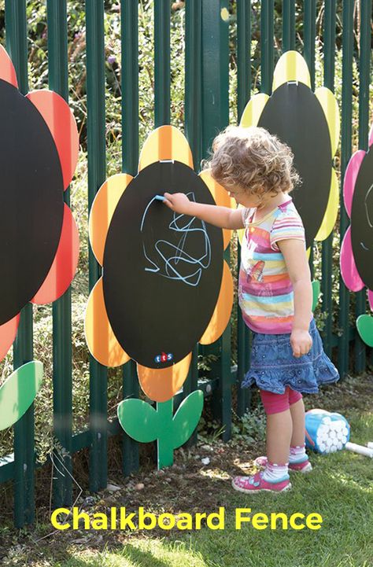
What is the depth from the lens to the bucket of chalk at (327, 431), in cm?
350.0
